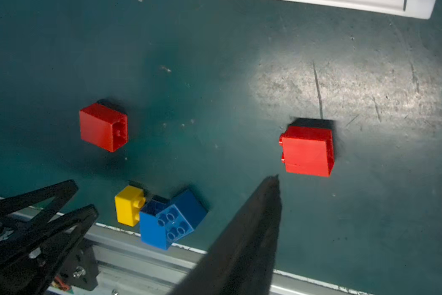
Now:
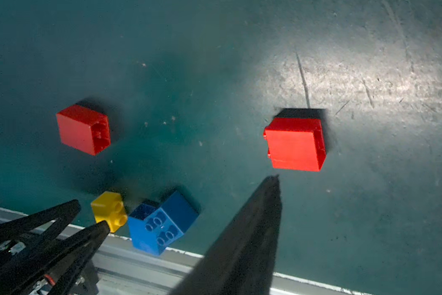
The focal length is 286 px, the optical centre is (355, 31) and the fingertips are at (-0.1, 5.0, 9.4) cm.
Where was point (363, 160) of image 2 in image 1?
[368, 169]
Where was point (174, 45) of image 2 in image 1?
[200, 55]
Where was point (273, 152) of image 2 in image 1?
[287, 157]
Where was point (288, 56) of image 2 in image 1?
[306, 72]
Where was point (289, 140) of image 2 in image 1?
[303, 147]
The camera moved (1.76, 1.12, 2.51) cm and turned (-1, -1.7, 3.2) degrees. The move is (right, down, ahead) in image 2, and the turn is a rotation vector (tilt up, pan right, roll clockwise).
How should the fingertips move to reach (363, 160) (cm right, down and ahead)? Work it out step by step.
Same point in image 1: (368, 169)
Lens distortion: small
Corrected for the turn = (368, 169) rotated by (1, 1.7, -3.2) degrees = (384, 162)
Shift in x = 384 - 363 = 21 px
Pixels from centre = 384 - 355 = 29 px
Depth = (focal length × move right - pixels from centre × move ahead) / shift = (286 × 1.76 - 29 × 2.51) / 21 = (503.36 - 72.79) / 21 = 430.57 / 21 = 20.5 cm
Right of the camera ≈ 0.6 cm
Down from the camera ≈ 8.7 cm
From the fingertips = (right, down, depth) - fingertips = (0.6, 8.7, 20.5) - (-0.1, 5.0, 9.4) = (0.7, 3.7, 11.1) cm
If I closed now, would that point be between the fingertips? no
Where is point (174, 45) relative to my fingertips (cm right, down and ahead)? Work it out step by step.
Same point in image 1: (200, 55)
Lens distortion: small
Corrected for the turn = (200, 55) rotated by (1, 1.7, -3.2) degrees = (212, 58)
Shift in x = 212 - 174 = 38 px
Pixels from centre = 212 - 355 = -143 px
Depth = (focal length × move right - pixels from centre × move ahead) / shift = (286 × 1.76 - (-143) × 2.51) / 38 = (503.36 - (-358.93)) / 38 = 862.29 / 38 = 22.7 cm
Right of the camera = (x - centre x) × depth / focal length = (174 - 355) × 22.7 / 286 = -14.4 cm
Down from the camera = (y - centre y) × depth / focal length = (45 - 31) × 22.7 / 286 = 1.1 cm
From the fingertips = (right, down, depth) - fingertips = (-14.4, 1.1, 22.7) - (-0.1, 5.0, 9.4) = (-14.3, -3.9, 13.3) cm
If I closed now, would that point be between the fingertips? no
